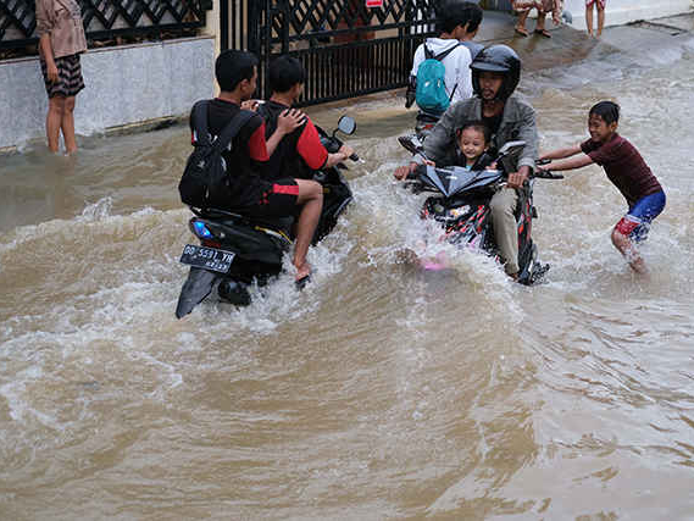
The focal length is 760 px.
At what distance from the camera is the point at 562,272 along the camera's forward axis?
584cm

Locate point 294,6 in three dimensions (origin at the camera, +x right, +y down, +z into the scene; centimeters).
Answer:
(-64, -308, 923)

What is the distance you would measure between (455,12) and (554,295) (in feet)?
9.39

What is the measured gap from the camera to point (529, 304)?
16.2ft

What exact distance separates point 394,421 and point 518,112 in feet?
8.34

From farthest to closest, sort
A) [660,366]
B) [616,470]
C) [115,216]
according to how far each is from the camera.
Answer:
[115,216]
[660,366]
[616,470]

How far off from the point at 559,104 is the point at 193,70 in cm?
536

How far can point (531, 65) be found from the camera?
13000 mm

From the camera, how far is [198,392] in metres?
3.85

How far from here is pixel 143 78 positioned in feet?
28.0

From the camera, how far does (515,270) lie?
15.8 ft

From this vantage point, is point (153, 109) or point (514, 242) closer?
point (514, 242)

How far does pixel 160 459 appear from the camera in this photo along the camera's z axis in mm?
3359

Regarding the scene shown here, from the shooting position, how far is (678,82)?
12.9m

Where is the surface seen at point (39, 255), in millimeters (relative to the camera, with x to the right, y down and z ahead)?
(-2207, -35, 5435)

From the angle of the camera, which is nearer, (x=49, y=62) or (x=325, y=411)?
(x=325, y=411)

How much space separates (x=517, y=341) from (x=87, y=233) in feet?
11.1

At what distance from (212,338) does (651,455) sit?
7.80ft

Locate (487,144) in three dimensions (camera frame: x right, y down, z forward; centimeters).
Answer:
(94, -77, 510)

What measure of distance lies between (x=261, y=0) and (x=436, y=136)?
4437mm

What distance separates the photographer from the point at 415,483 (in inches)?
128

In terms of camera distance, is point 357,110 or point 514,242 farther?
point 357,110

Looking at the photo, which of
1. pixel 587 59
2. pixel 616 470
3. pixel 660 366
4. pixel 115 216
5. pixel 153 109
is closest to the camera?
pixel 616 470
